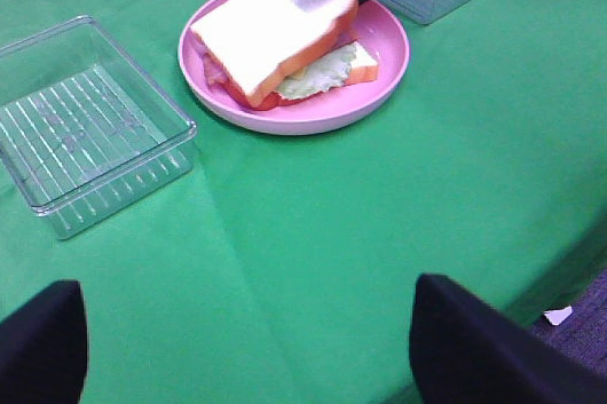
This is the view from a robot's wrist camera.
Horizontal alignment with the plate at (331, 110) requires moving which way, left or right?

right

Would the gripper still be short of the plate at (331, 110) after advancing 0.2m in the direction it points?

yes

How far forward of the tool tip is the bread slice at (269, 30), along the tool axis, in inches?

15.8in

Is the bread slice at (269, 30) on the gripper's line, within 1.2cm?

no

